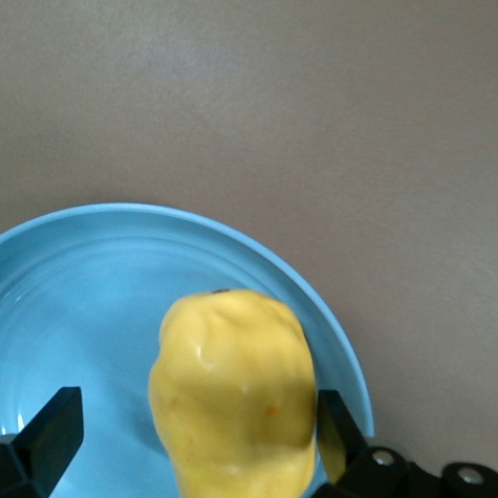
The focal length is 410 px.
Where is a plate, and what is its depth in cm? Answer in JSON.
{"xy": [49, 314], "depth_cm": 17.5}
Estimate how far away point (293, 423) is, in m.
0.136
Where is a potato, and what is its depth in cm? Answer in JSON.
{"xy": [233, 397], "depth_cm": 13.0}
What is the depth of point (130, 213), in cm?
15.9
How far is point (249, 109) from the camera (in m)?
0.171
